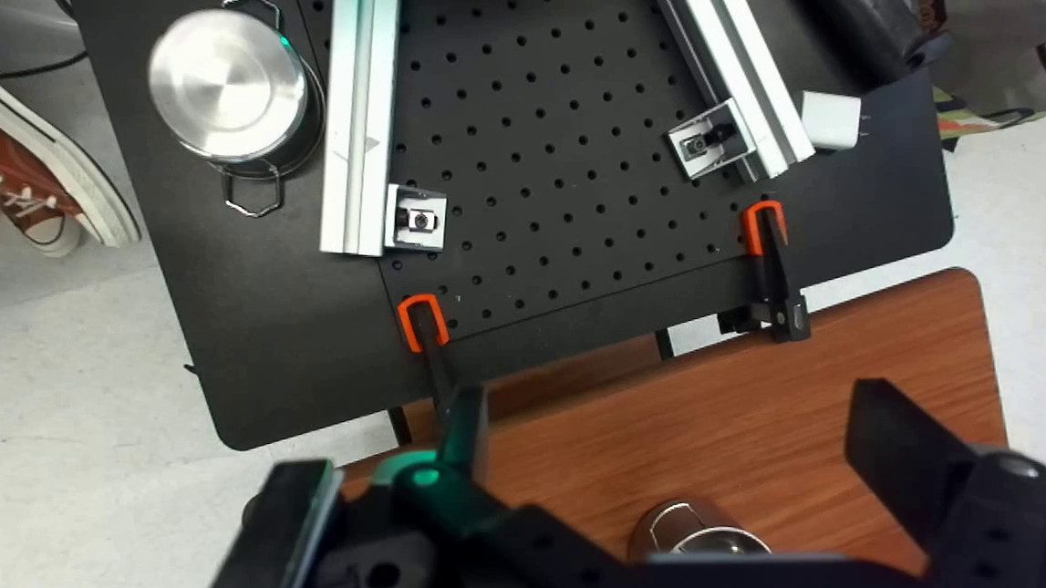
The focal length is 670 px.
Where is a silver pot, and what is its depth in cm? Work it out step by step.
Location: (236, 92)
Edge pixels: (179, 140), (307, 68)
Size in the image = sqrt((307 - 179)^2 + (140 - 68)^2) = 147 px
Physical size: about 8.7 cm
Distance from the camera = focal length * physical size / size in the image = 670 * 8.7 / 147 = 39.7 cm
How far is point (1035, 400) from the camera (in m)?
1.58
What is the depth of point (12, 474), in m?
1.24
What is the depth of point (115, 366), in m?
1.25
